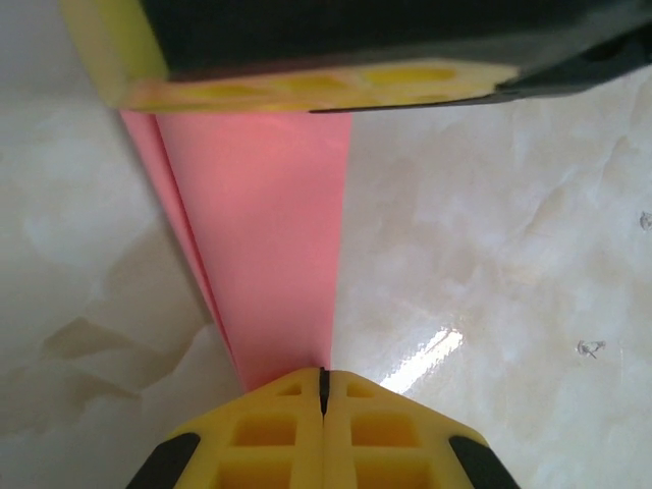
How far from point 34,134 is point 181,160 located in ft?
0.096

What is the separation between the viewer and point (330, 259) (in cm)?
9.7

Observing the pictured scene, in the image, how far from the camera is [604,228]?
132 millimetres

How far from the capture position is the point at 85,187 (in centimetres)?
8.2

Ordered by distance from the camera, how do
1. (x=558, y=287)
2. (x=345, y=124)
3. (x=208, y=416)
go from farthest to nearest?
(x=558, y=287)
(x=345, y=124)
(x=208, y=416)

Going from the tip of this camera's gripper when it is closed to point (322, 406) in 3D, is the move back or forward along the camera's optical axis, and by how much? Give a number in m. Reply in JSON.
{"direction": "back", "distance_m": 0.020}

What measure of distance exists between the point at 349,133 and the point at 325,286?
3.9 cm

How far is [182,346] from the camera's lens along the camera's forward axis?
8.7 cm

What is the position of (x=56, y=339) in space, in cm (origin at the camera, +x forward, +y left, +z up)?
(7.9, 5.2, -1.8)

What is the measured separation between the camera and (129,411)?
0.270 ft

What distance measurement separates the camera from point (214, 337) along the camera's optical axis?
0.089 m

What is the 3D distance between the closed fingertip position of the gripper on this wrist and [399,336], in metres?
0.025

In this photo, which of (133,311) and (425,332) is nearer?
(133,311)

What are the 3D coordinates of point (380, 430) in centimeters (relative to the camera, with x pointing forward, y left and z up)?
(7.2, -1.1, -3.3)

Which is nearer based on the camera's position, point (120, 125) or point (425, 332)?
point (120, 125)

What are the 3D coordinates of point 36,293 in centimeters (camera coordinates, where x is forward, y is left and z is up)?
(7.8, 5.6, -0.9)

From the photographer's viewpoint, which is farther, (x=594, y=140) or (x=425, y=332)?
(x=594, y=140)

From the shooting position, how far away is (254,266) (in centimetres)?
8.8

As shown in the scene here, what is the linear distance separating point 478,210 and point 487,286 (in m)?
0.022

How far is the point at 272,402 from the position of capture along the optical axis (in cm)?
7.5

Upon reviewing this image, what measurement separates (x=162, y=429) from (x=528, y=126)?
130mm

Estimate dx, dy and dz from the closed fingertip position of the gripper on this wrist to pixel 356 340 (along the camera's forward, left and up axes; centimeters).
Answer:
(0.6, -0.8, 1.1)

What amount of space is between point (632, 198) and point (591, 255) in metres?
0.029

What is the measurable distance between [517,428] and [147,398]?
4.00 inches

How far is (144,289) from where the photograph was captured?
85 mm

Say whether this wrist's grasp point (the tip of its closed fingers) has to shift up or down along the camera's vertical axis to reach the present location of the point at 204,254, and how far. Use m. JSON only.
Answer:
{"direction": "up", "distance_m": 0.033}

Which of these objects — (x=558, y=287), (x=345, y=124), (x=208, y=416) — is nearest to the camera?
(x=208, y=416)
